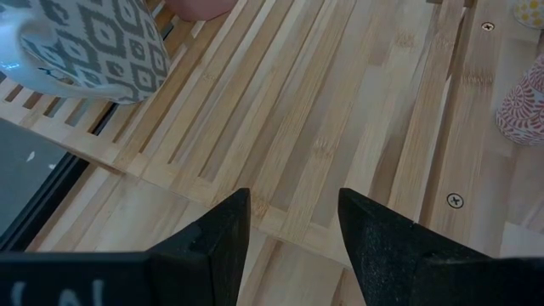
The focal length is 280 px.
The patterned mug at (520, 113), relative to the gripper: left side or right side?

Right

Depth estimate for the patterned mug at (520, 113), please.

11.8 inches

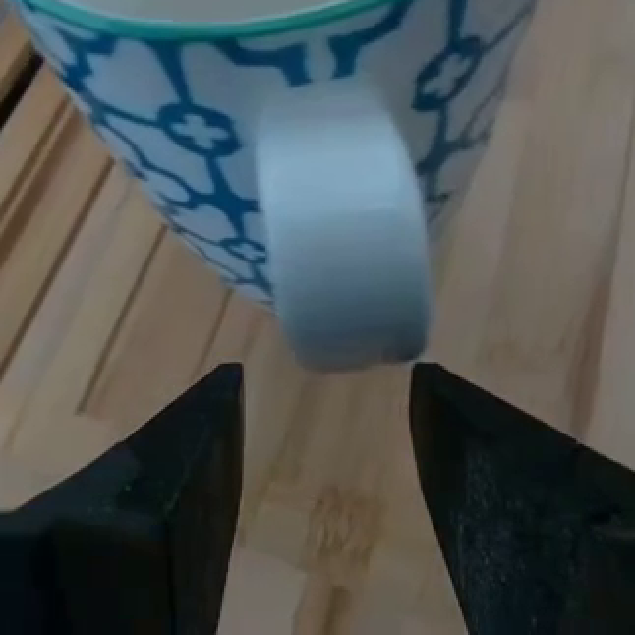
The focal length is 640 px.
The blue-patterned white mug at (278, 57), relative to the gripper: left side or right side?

Left

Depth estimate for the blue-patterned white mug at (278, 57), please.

2.6 inches

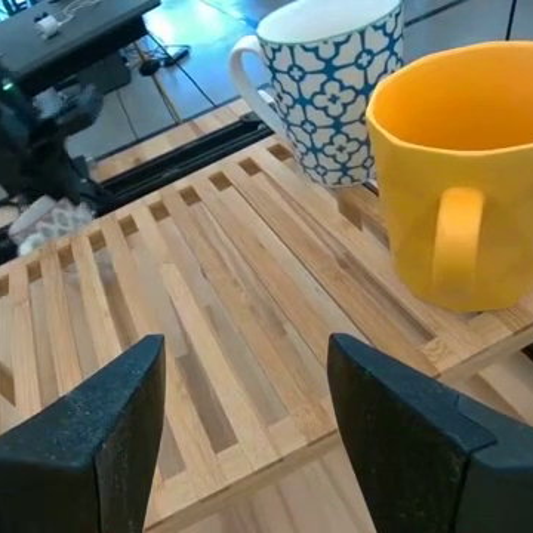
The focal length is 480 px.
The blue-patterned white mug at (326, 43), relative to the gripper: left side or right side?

Right

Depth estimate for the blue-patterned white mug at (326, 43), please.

10.0 inches

